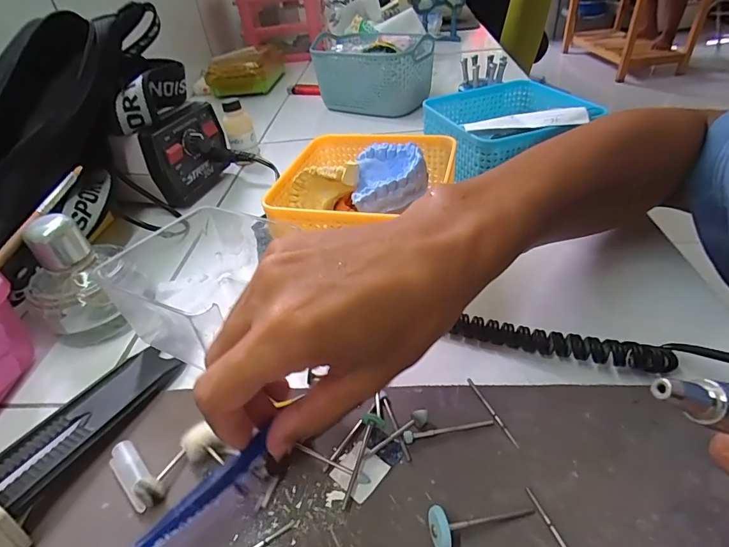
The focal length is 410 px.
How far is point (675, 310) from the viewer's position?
280 mm

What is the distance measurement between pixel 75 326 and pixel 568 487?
31.3cm

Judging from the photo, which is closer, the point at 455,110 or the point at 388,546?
the point at 388,546

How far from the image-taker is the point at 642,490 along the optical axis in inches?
7.36

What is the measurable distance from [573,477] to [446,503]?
0.061 metres

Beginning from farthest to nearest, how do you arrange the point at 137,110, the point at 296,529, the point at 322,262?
the point at 137,110 → the point at 296,529 → the point at 322,262

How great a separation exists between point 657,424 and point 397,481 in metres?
0.136

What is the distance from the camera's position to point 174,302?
31.1 centimetres

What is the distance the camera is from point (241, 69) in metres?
0.708

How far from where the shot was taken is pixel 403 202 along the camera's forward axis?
0.293 m

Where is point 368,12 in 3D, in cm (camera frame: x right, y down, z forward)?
(1.1, -63.6, 100.7)

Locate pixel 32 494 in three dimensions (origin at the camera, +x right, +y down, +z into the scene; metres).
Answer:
(-0.159, 0.106, 0.197)

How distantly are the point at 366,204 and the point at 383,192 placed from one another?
1.4cm

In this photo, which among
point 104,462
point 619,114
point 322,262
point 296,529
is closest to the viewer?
point 322,262

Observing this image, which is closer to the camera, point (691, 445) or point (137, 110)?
point (691, 445)

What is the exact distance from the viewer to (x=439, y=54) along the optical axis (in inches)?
33.35

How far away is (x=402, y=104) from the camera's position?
22.21 inches

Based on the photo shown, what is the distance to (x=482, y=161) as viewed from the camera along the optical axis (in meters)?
0.354

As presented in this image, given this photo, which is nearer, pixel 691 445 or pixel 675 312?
pixel 691 445

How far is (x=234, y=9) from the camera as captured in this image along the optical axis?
919 millimetres

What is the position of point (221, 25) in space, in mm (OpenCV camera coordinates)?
(-320, -553, 923)

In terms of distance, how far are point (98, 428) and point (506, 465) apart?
0.716ft

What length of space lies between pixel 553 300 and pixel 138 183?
395 millimetres
